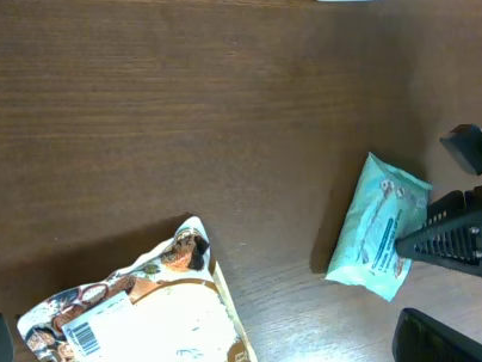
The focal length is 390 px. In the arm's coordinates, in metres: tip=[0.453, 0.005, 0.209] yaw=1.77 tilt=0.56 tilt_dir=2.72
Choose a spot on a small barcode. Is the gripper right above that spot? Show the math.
Small barcode: pixel (82, 333)
Spot straight below the gripper: (105, 237)
Gap right in the image: about -0.018 m
Gap up in the image: about -0.064 m
Image right, in the arm's axes = (cos(yaw), sin(yaw)) = (cos(1.77), sin(1.77)) = (-0.198, 0.980)
Image up, in the arm's axes = (-sin(yaw), cos(yaw)) = (-0.980, -0.198)
Move = gap right * image right + gap up * image up = -0.018 * (-0.198, 0.980) + (-0.064) * (-0.980, -0.198) = (0.066, -0.005) m
Goal = tip + move = (0.453, 0.005) + (0.066, -0.005) = (0.519, 0.000) m
Distance to move = sqrt(0.066^2 + (-0.005)^2) = 0.066 m
Lined up (within 0.02 m)? 0.066 >= 0.02, so no
